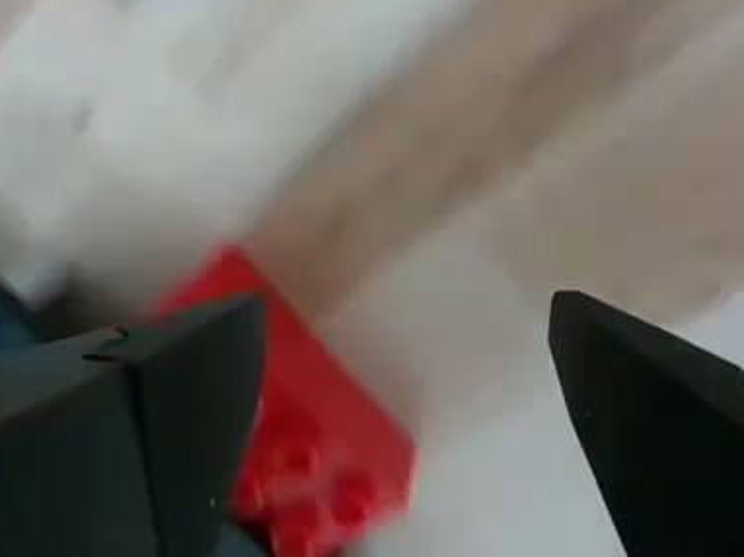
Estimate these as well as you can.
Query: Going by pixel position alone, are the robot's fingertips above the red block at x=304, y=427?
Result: Yes.
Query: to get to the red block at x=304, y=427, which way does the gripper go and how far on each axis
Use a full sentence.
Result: For the jaws to reach the red block at x=304, y=427, they need to travel 2.0 cm left, 2.9 cm down and 0.8 cm forward.
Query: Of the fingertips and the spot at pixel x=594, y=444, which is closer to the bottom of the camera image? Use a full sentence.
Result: The spot at pixel x=594, y=444 is closer to the bottom edge than the fingertips.
